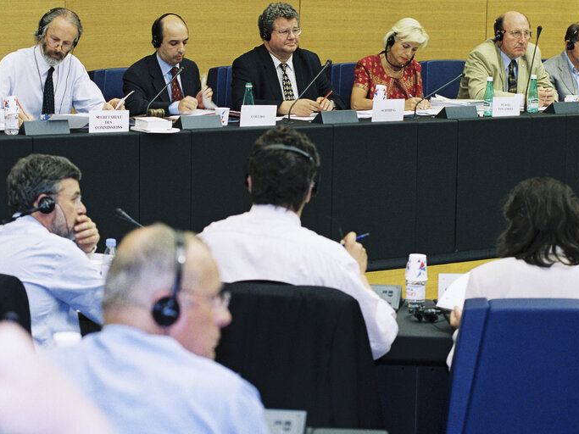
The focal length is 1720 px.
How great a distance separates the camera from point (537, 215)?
3587 millimetres

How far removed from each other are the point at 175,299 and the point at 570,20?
12.1 m

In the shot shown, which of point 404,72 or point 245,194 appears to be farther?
point 404,72

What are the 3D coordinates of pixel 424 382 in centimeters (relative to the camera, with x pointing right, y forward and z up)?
(34, 429, -41)

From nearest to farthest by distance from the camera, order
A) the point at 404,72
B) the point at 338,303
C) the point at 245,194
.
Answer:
1. the point at 338,303
2. the point at 245,194
3. the point at 404,72

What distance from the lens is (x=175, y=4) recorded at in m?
10.9

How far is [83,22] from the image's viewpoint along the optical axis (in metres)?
10.4

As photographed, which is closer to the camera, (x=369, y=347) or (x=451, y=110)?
(x=369, y=347)

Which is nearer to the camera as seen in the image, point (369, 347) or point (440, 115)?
point (369, 347)

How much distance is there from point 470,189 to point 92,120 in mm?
2085

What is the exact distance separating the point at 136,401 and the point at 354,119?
583 cm

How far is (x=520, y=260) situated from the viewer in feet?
11.8

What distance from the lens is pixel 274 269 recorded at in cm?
346

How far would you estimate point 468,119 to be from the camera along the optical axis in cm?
772

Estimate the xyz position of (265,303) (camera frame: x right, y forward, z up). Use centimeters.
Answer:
(-4, 321, -16)

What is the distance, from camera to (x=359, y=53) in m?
12.2

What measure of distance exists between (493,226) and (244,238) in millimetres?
4454

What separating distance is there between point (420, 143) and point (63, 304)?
379 cm

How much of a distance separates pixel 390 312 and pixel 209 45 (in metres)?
7.73

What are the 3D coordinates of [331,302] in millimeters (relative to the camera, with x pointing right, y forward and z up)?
(78, 3173, -157)

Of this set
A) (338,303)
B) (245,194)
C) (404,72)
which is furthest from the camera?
(404,72)

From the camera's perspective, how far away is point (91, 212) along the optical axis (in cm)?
635

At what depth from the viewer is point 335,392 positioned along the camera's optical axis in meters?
3.26
